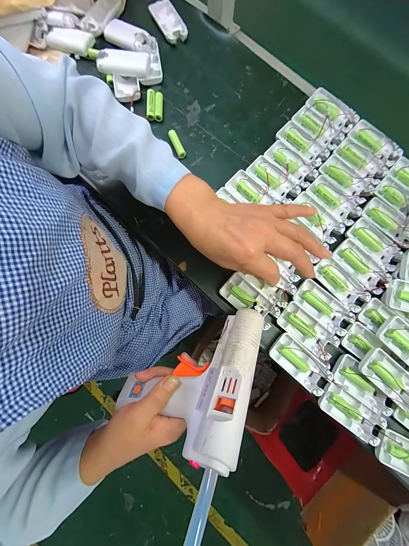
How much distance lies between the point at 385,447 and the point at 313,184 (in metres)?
0.41

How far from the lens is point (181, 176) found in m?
0.24

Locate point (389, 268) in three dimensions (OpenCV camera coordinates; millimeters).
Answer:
(298, -7, 334)

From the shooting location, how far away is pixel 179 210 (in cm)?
23.3

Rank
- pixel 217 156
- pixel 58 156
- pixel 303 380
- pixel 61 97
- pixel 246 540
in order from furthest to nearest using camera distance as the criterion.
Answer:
pixel 246 540, pixel 217 156, pixel 303 380, pixel 58 156, pixel 61 97

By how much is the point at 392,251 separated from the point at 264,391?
0.73m

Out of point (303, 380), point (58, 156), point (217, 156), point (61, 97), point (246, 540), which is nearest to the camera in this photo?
point (61, 97)

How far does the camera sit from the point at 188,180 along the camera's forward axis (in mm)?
237

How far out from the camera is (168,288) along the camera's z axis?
1.426ft

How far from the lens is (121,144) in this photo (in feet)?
0.76

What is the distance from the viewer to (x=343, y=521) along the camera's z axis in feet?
1.46

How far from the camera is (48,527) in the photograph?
0.754ft

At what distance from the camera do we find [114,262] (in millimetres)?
298

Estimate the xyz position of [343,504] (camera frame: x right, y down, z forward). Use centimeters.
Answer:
(31.1, 51.7, 46.4)

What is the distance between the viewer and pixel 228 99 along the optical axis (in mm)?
394

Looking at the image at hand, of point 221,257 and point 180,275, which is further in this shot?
point 180,275

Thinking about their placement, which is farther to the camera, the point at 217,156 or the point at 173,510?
the point at 173,510

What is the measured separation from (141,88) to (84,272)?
1.219ft

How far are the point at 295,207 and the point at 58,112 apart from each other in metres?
0.27

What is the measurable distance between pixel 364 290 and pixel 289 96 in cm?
38.0

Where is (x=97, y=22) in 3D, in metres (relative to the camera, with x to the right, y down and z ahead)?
(-0.202, -0.473, 0.392)

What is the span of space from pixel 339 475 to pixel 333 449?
0.12 m

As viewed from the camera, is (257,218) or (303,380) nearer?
(257,218)
